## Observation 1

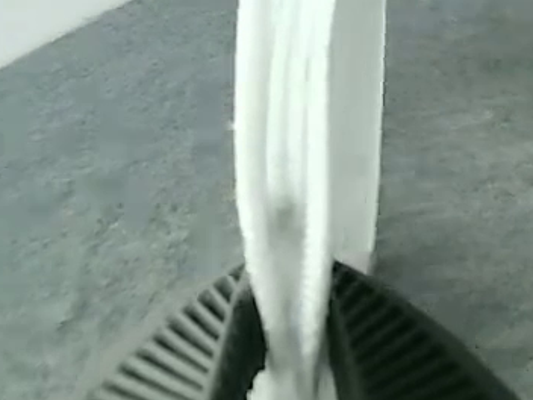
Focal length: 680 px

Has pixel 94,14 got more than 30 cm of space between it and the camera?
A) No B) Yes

B) Yes

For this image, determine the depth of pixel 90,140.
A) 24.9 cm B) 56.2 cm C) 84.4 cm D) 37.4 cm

D) 37.4 cm

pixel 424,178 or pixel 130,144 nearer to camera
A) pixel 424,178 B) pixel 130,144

A) pixel 424,178

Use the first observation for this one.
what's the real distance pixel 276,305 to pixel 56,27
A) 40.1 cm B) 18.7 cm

A) 40.1 cm

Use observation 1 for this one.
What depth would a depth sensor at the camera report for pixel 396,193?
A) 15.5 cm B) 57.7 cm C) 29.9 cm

C) 29.9 cm

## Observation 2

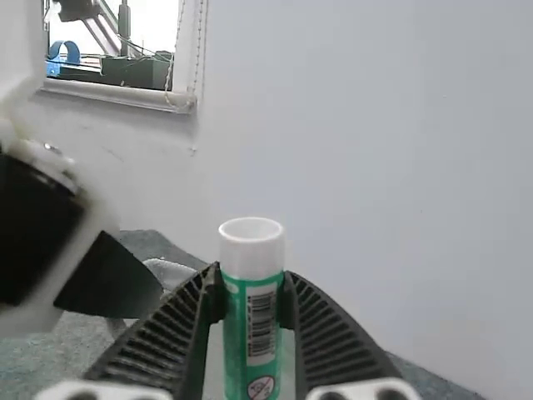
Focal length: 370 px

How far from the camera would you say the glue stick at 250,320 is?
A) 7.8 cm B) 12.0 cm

B) 12.0 cm

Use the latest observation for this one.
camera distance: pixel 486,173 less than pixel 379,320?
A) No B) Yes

B) Yes

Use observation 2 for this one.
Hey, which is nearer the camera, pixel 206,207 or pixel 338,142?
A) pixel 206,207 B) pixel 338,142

B) pixel 338,142

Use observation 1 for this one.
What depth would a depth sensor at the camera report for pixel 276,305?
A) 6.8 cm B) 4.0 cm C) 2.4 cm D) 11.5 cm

D) 11.5 cm

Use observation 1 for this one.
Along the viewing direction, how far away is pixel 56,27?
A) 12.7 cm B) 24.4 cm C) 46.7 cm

C) 46.7 cm

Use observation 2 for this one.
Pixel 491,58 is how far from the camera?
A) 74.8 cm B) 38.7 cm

B) 38.7 cm

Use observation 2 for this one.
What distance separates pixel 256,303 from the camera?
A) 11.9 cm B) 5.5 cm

A) 11.9 cm

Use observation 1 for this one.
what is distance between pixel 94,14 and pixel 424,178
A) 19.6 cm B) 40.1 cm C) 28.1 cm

C) 28.1 cm

